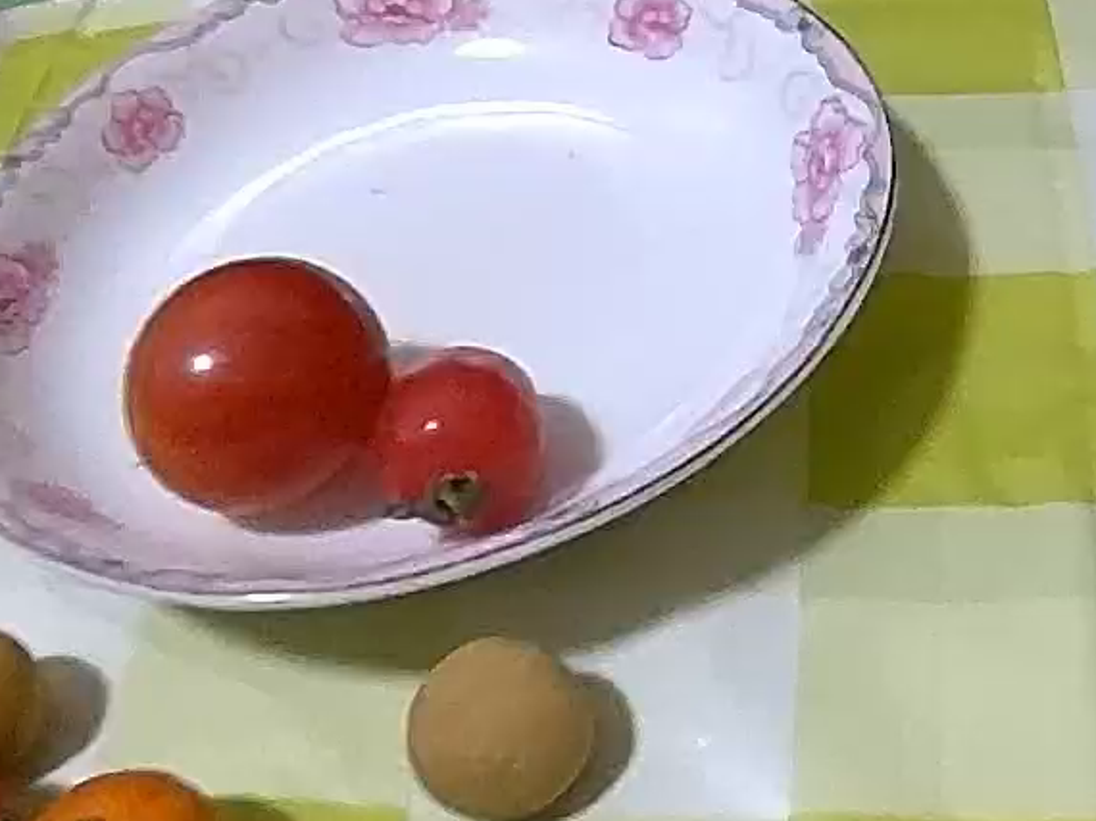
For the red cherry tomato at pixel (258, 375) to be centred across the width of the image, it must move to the right.
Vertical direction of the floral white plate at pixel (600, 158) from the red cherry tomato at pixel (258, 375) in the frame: up
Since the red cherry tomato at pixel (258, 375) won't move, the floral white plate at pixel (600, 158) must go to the left in the image to meet it.
